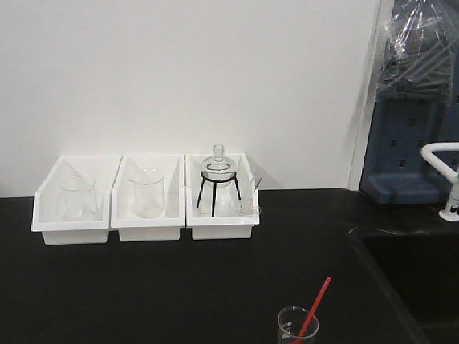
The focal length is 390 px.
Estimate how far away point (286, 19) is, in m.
0.898
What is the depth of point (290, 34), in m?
0.909
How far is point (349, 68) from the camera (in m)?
0.957
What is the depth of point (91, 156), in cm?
99.4
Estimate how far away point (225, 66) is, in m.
0.926
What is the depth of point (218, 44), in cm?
90.7
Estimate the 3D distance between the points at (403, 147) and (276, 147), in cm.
32.4
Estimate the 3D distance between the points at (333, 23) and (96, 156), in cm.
65.0
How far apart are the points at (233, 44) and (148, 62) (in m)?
0.203
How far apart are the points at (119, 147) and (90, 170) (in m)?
0.095
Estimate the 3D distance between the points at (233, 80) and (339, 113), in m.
0.285
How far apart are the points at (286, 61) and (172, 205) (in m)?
0.447
